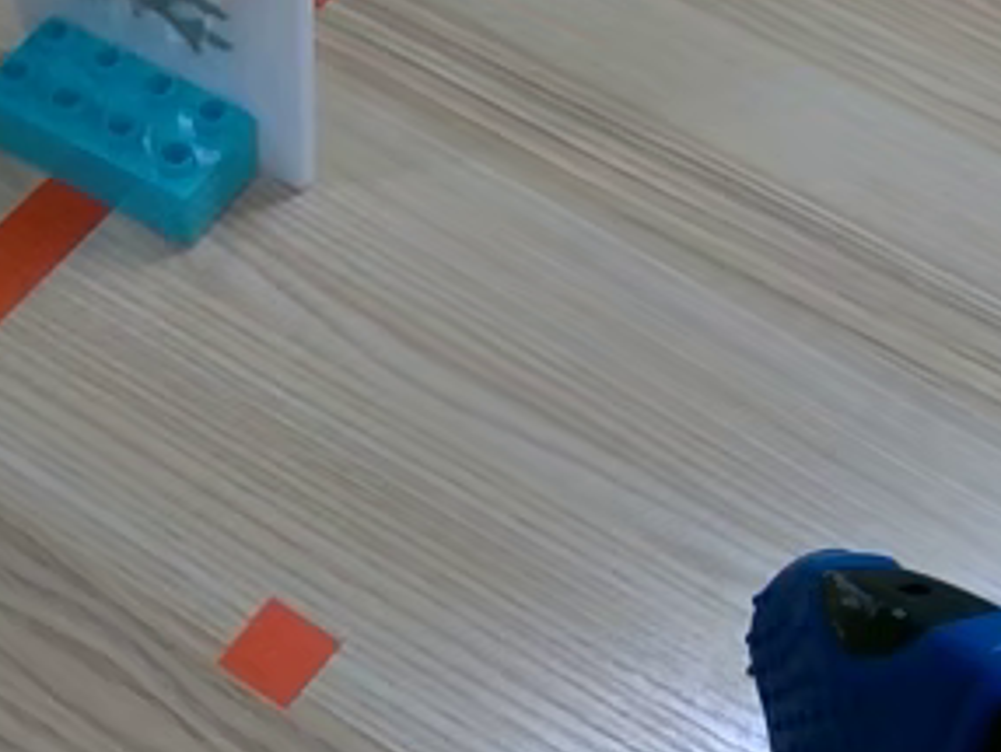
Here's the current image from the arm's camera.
Input: how wide would u say the blue block @ (82, 106) is
[cm] Say it as you would aloud.
Output: four centimetres
Input: Work out how long the blue block @ (82, 106) is. [cm] Say it as you would aloud.
Output: seven centimetres
